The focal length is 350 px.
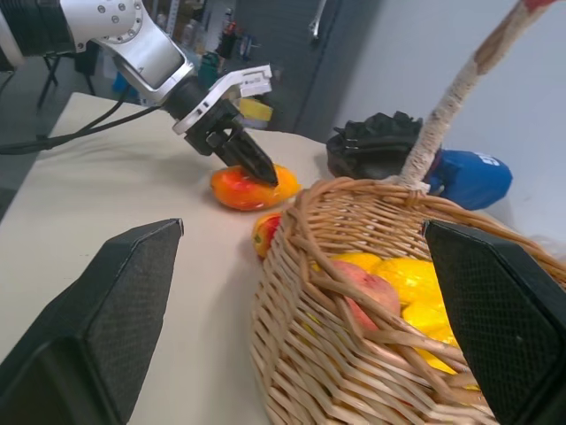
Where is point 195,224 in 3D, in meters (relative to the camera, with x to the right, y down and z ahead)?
(-0.089, 0.014, 0.362)

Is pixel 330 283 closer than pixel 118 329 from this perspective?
No

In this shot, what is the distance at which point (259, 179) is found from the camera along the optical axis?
0.387 m

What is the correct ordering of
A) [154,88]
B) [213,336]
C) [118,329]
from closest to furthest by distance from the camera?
[118,329]
[213,336]
[154,88]

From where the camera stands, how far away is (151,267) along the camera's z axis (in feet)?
0.256

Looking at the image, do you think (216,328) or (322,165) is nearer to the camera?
(216,328)

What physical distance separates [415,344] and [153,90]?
1.064 ft

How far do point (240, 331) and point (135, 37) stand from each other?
0.275m

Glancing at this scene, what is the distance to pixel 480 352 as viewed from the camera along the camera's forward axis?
74mm

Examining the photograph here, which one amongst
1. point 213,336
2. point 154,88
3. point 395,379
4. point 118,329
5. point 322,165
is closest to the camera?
point 118,329

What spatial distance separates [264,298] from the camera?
20.6 cm

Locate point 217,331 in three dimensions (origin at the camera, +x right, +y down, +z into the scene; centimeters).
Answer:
(-4.5, 8.6, 24.8)

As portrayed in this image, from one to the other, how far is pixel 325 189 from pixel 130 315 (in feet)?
0.657

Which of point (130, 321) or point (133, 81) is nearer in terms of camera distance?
point (130, 321)

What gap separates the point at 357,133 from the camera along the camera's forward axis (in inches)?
24.61

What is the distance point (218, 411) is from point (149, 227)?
158mm

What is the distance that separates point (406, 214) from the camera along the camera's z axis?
30.9 centimetres

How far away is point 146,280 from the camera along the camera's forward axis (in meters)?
0.075

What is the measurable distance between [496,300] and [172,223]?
0.256ft

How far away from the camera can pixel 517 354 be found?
2.50 inches

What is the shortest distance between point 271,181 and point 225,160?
5.6 centimetres

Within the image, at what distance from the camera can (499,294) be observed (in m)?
0.069

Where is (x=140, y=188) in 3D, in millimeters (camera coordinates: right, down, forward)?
(-156, -25, 388)
